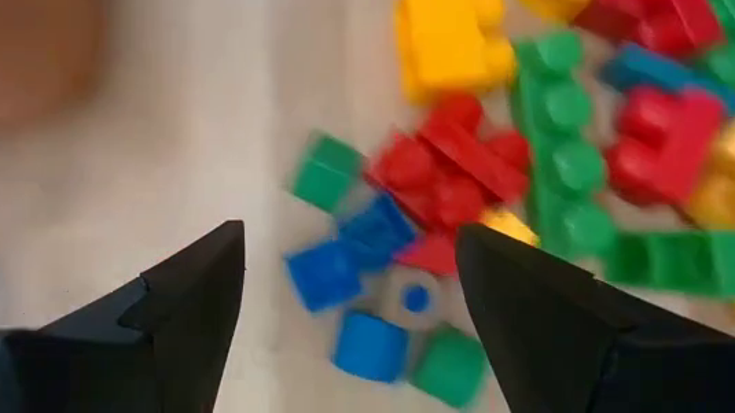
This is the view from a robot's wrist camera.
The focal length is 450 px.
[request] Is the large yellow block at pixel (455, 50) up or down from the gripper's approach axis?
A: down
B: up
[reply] B
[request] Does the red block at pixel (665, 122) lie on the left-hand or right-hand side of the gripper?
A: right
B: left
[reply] A
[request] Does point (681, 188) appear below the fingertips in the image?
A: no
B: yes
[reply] A
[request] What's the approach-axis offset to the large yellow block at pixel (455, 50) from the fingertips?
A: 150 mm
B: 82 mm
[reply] A
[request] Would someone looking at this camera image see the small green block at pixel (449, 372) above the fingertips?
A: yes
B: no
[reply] B
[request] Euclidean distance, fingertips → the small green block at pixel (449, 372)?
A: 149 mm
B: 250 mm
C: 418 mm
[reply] A
